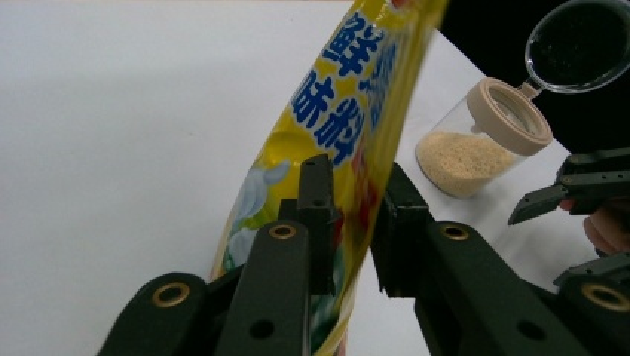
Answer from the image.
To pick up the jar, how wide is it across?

7.3 cm.

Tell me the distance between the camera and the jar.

26.6 cm.

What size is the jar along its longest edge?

11.7 cm.

